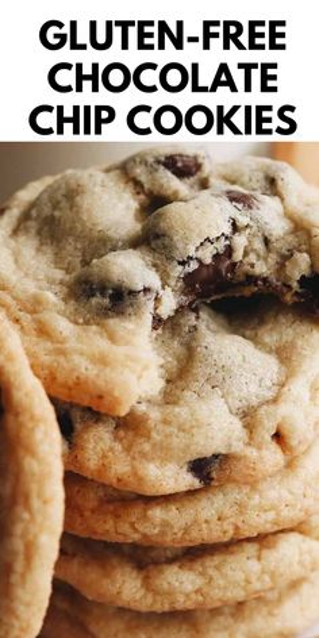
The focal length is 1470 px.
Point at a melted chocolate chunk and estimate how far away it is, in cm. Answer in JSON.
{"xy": [211, 276], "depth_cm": 32.5}
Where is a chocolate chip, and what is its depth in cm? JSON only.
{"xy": [110, 292], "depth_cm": 31.8}
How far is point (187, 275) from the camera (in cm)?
32.3
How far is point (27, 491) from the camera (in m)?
0.283
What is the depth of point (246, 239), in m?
0.331
